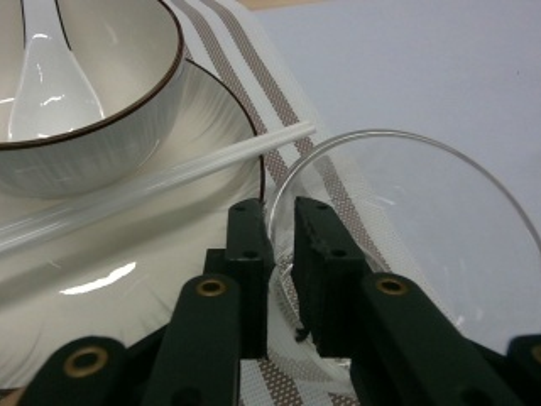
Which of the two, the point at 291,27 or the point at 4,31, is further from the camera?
the point at 291,27

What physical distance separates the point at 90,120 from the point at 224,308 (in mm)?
140

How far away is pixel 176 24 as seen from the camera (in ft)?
0.501

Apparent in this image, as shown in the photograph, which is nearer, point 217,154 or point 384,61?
point 217,154

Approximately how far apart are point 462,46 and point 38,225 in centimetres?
32.0

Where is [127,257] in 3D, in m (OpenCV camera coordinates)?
(-0.067, 0.026, 0.168)

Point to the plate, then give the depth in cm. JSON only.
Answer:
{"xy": [17, 312], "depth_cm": 14.7}

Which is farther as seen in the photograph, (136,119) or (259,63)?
(259,63)

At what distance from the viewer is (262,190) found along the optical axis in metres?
0.162

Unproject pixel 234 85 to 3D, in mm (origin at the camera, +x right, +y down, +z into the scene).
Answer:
(-25, -78, 242)

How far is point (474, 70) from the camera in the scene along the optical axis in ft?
0.932

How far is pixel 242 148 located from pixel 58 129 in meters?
0.086

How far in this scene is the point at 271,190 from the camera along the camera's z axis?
202 mm

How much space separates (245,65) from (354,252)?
205 millimetres

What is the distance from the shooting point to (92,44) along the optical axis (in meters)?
0.173

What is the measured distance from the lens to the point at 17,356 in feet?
0.427

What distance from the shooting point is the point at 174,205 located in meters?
0.182

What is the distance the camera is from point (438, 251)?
0.200 m

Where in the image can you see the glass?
(416, 254)
